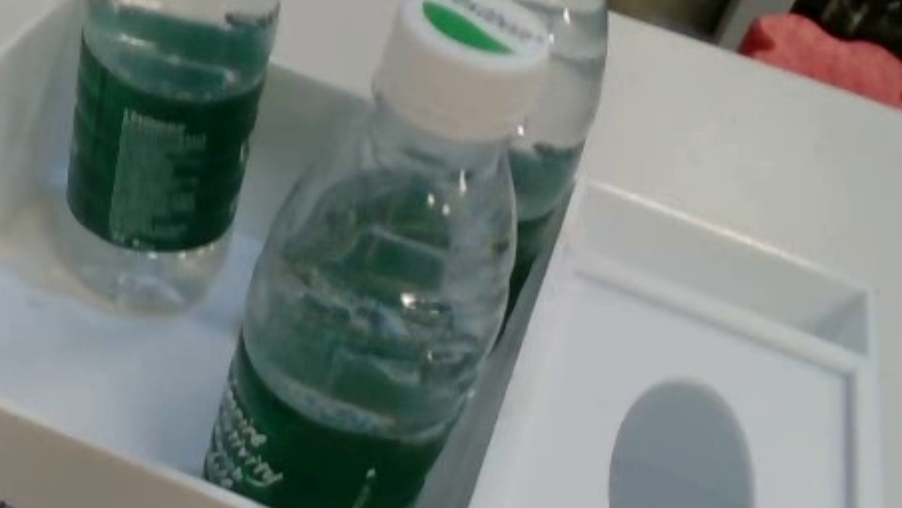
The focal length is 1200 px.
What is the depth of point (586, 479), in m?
0.33
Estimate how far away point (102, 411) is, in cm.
40.3
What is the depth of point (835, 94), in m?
0.69
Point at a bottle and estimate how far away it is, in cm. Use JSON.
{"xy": [377, 293], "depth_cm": 26.3}
